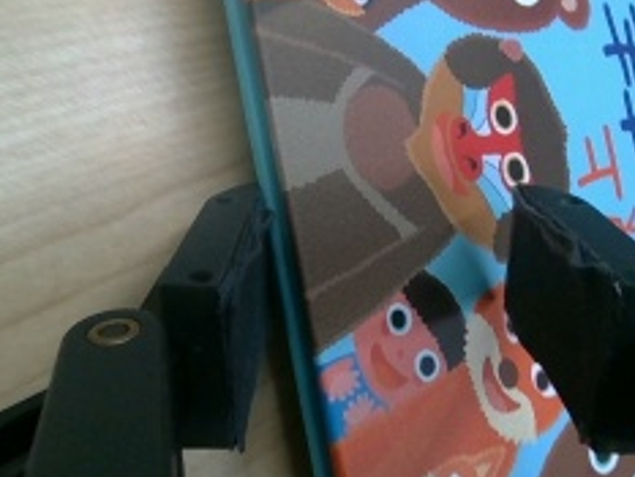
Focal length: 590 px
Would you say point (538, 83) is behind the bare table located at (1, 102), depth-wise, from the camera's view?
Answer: yes
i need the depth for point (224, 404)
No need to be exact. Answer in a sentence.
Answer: The camera is 0.07 metres from point (224, 404).
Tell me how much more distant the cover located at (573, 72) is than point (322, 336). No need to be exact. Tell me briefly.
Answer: 0.04 metres behind.
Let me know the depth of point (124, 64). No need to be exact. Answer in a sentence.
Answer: Point (124, 64) sits about 0.10 metres away.
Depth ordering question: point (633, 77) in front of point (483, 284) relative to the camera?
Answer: no
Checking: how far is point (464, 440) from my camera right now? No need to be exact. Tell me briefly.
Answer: About 0.10 metres from the camera.
